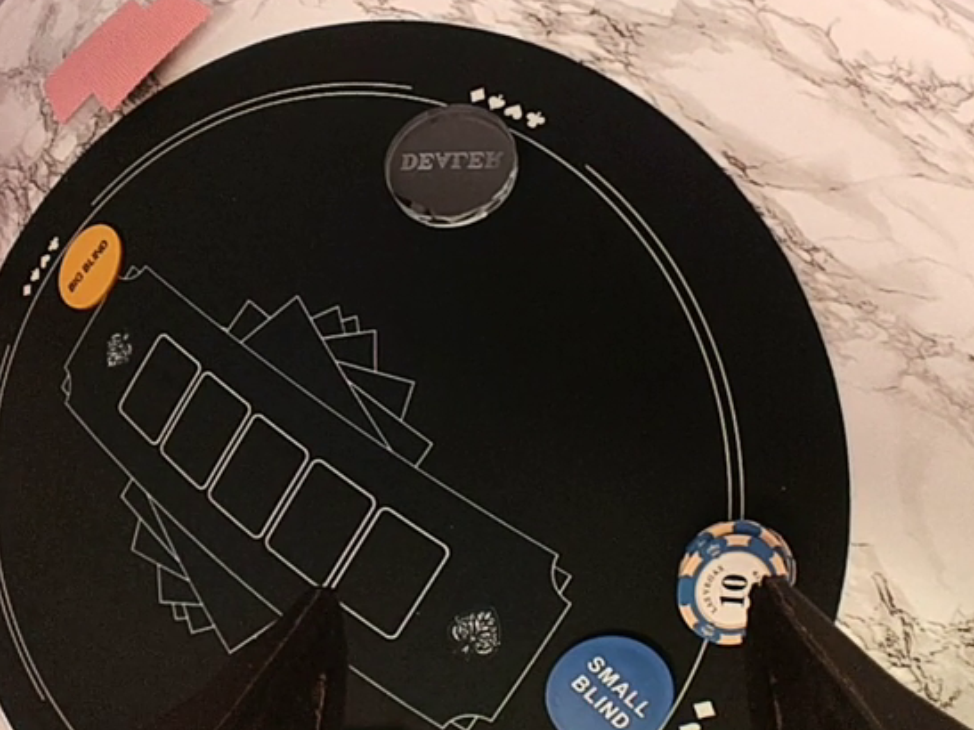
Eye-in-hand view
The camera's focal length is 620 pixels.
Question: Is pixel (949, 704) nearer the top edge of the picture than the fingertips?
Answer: No.

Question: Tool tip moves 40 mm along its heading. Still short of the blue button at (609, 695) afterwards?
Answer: Yes

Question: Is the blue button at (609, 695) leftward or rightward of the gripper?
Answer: In this image, the blue button at (609, 695) sits on the gripper's right.

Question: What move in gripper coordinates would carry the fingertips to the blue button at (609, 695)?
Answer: In the gripper's frame, the offset from the fingertips to the blue button at (609, 695) is 25 mm to the right, 130 mm down and 55 mm forward.

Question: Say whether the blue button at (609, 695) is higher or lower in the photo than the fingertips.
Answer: The blue button at (609, 695) is lower in the photo.

